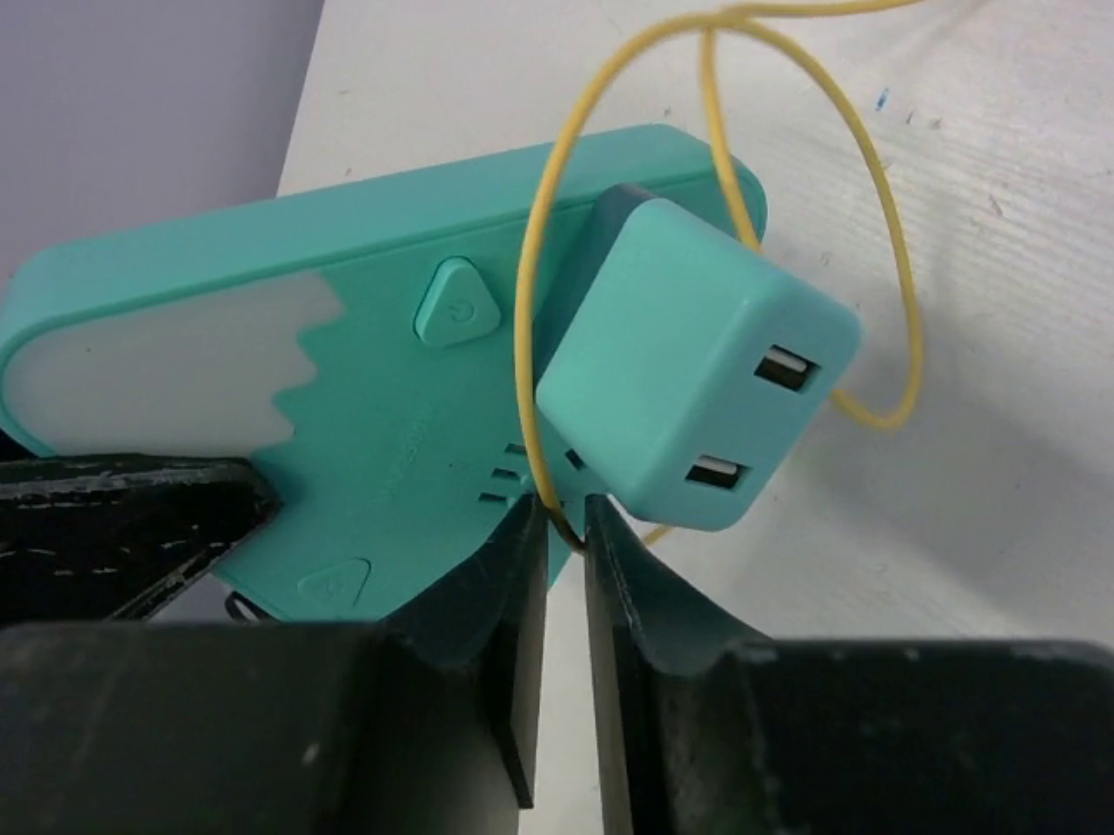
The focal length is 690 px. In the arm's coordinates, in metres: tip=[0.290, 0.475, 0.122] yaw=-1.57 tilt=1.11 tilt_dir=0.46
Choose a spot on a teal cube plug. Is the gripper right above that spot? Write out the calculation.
Teal cube plug: pixel (690, 357)
Spot straight below the gripper: (564, 510)
Gap right in the picture ~ 0.053 m
Gap up in the picture ~ 0.024 m
Picture right, in the arm's axes = (cos(yaw), sin(yaw)) = (cos(-1.57), sin(-1.57)) = (0.001, -1.000)
Picture up, in the arm's axes = (-sin(yaw), cos(yaw)) = (1.000, 0.001)
Move = gap right * picture right + gap up * picture up = 0.053 * (0.001, -1.000) + 0.024 * (1.000, 0.001) = (0.024, -0.053) m
Target = tip + move = (0.290, 0.475) + (0.024, -0.053) = (0.314, 0.422) m
Distance to move = sqrt(0.024**2 + (-0.053)**2) = 0.058 m
Lined up (within 0.02 m)? 0.058 >= 0.02, so no
